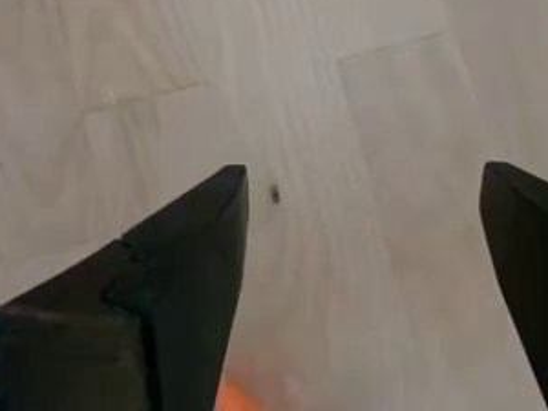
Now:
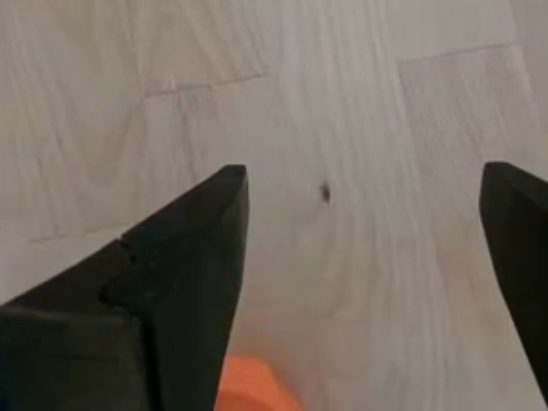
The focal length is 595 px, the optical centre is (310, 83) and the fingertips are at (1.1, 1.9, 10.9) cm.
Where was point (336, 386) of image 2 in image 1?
[296, 386]
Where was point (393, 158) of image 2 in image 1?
[338, 156]
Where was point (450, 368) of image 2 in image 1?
[409, 364]
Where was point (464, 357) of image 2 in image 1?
[422, 350]
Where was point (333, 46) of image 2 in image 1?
[271, 49]
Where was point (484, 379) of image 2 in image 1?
[444, 371]
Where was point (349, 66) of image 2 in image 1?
[289, 68]
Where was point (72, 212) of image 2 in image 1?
[16, 238]
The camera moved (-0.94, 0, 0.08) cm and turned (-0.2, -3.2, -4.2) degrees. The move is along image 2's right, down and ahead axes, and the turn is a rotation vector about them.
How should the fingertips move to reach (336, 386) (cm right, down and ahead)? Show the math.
Match in image 1: (296, 386)
Lens distortion: small
Without the rotation = (296, 386) rotated by (0.2, 3.2, 4.2) degrees = (307, 383)
Parallax in x = 307 - 336 = -29 px
Pixels from centre = 307 - 310 = -3 px
Depth = (focal length * move right - pixels from centre * move ahead) / parallax = (595 * (-0.94) - (-3) * 0.08) / (-29) = (-559.3 - (-0.24)) / (-29) = -559.06 / (-29) = 19.3 cm
Right of the camera = (x - centre x) * depth / focal length = (336 - 310) * 19.3 / 595 = 0.8 cm
Down from the camera = (y - centre y) * depth / focal length = (386 - 83) * 19.3 / 595 = 9.8 cm
From the fingertips = (right, down, depth) - fingertips = (0.8, 9.8, 19.3) - (1.1, 1.9, 10.9) = (-0.3, 7.9, 8.4) cm
Between the fingers? no
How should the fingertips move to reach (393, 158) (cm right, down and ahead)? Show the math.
Match in image 1: (338, 156)
Lens distortion: small
Without the rotation = (338, 156) rotated by (0.2, 3.2, 4.2) degrees = (366, 157)
Parallax in x = 366 - 393 = -27 px
Pixels from centre = 366 - 310 = 56 px
Depth = (focal length * move right - pixels from centre * move ahead) / parallax = (595 * (-0.94) - 56 * 0.08) / (-27) = (-559.3 - 4.48) / (-27) = -563.78 / (-27) = 20.9 cm
Right of the camera = (x - centre x) * depth / focal length = (393 - 310) * 20.9 / 595 = 2.9 cm
Down from the camera = (y - centre y) * depth / focal length = (158 - 83) * 20.9 / 595 = 2.6 cm
From the fingertips = (right, down, depth) - fingertips = (2.9, 2.6, 20.9) - (1.1, 1.9, 10.9) = (1.8, 0.7, 10.0) cm
Between the fingers? no
